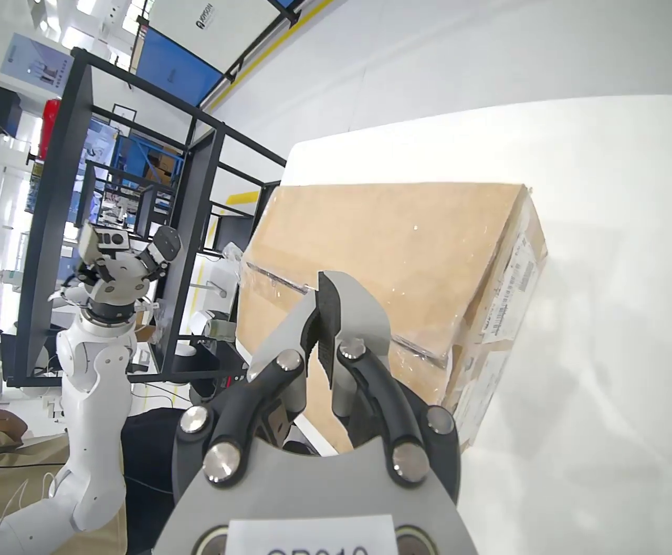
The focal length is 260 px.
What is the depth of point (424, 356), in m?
0.169
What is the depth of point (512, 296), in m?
0.200
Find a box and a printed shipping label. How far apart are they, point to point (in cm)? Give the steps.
Box: pixel (451, 259), depth: about 16.6 cm
Printed shipping label: pixel (507, 309), depth: about 20.3 cm
Gap in the image plane: about 7.6 cm
Depth gap = 20.3 - 16.6 = 3.7 cm
Straight-line distance = sqrt(gap in the image plane^2 + depth gap^2) = sqrt(7.6^2 + 3.7^2) = 8.5 cm
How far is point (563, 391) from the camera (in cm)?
23.2
